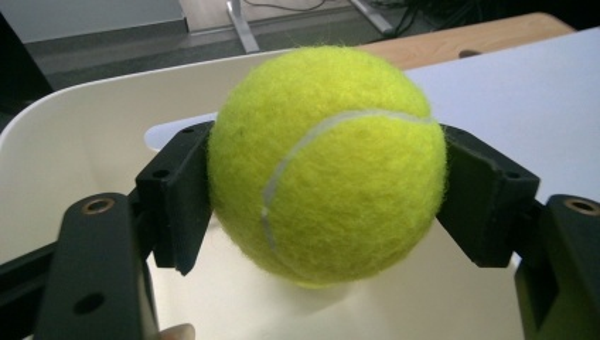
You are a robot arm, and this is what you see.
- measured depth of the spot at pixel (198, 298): 23.6 centimeters
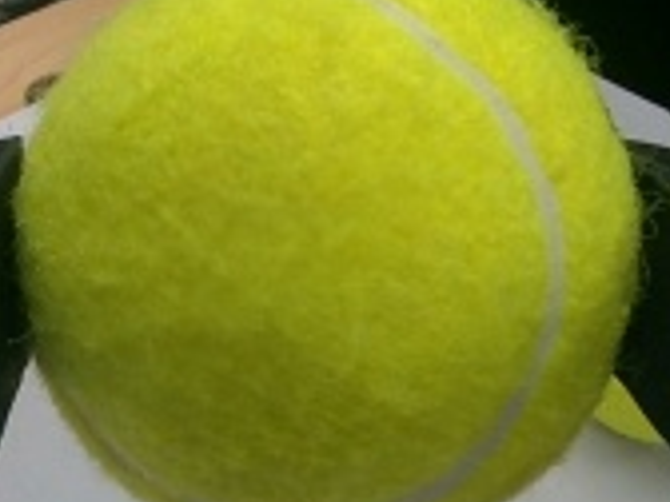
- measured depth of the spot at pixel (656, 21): 116.2 centimeters
